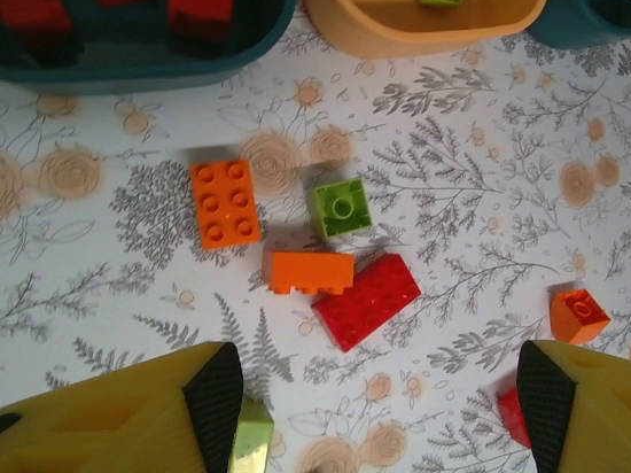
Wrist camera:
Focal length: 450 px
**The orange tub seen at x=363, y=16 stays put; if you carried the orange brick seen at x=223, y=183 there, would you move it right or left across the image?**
Right

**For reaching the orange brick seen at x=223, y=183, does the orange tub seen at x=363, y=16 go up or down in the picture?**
Down

